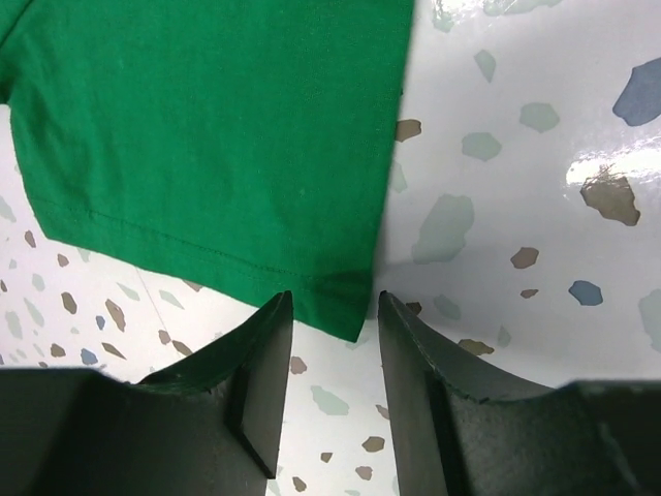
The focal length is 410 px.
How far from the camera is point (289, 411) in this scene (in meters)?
0.202

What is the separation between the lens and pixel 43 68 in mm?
165

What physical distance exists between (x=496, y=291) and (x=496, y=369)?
5.7 centimetres

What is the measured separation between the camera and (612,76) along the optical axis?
98 millimetres

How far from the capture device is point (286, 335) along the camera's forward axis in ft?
0.427

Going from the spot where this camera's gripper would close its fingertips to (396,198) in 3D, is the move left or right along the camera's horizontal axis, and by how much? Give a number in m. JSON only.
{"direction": "right", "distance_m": 0.020}

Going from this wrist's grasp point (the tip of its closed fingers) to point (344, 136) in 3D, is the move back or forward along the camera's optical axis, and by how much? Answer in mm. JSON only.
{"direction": "back", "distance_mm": 19}

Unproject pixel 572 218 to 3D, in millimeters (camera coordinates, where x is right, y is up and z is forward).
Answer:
(67, 10, 115)

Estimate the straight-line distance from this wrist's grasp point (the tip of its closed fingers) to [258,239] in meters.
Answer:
0.040

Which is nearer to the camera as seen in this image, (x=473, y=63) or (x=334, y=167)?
(x=473, y=63)

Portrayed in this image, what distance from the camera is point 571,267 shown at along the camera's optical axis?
12.0 centimetres

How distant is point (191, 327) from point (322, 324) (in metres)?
0.077

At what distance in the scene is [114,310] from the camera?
22.5cm

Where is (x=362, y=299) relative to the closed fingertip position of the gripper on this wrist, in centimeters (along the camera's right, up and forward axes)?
(1.0, 0.1, 0.4)

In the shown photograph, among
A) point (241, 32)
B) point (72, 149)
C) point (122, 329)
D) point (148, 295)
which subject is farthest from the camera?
point (122, 329)

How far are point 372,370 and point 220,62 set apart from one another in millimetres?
129

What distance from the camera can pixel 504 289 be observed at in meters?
0.132

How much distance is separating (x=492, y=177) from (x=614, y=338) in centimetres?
6.3

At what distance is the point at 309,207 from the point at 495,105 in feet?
0.224

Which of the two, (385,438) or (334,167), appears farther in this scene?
(385,438)

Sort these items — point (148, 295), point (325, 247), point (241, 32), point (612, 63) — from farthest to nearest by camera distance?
point (148, 295), point (325, 247), point (241, 32), point (612, 63)

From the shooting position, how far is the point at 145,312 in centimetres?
21.4

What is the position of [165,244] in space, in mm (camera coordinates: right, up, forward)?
(-78, 5, 182)

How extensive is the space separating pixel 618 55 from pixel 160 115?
0.147 meters

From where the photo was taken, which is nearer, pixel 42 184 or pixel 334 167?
pixel 334 167

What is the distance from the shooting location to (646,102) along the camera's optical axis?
0.097 metres

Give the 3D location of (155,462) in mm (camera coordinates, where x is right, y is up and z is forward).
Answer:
(-21, -24, 47)
